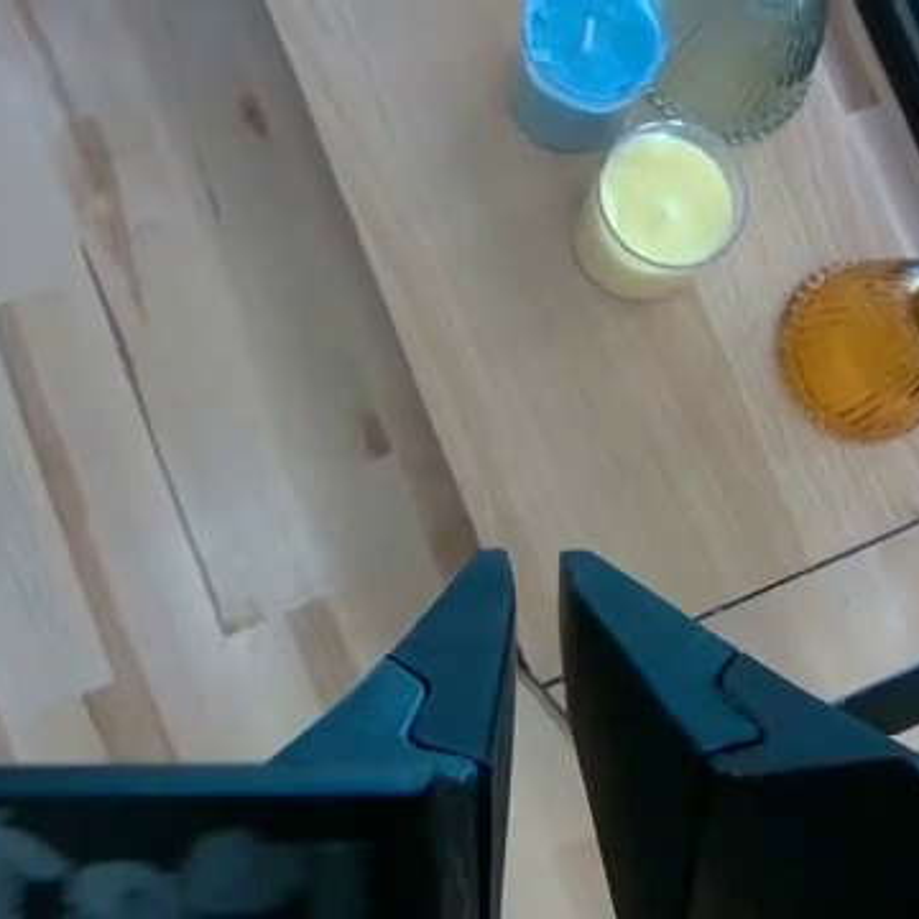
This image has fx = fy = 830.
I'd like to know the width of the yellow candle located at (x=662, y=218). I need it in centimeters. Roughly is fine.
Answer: 5
